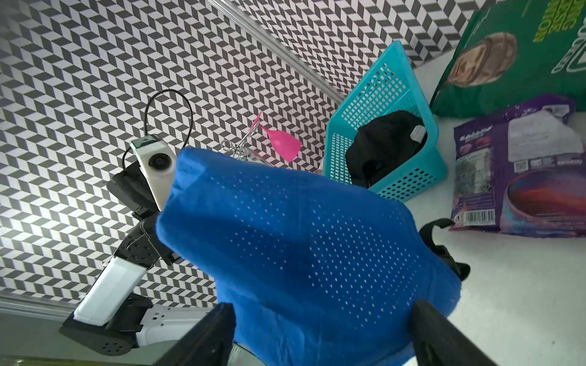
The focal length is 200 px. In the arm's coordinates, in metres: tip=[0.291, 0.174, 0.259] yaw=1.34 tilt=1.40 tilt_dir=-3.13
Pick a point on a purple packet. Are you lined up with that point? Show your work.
Purple packet: pixel (519, 189)
Going straight down, the gripper lands at: (306, 306)
Offset right in the image: about 0.097 m
Offset up in the image: about 0.133 m
Image right, in the arm's axes = (cos(yaw), sin(yaw)) = (cos(1.34), sin(1.34)) = (0.229, 0.973)
Image up, in the arm's axes = (-sin(yaw), cos(yaw)) = (-0.973, 0.229)
Move = offset right * image right + offset up * image up = 0.097 * (0.229, 0.973) + 0.133 * (-0.973, 0.229) = (-0.107, 0.125) m
Goal = tip + move = (0.291, 0.174) + (-0.107, 0.125) = (0.184, 0.299) m
Length of the move = sqrt((-0.107)^2 + 0.125^2) = 0.165 m
Lined up (within 0.02 m)? 0.165 >= 0.02, so no
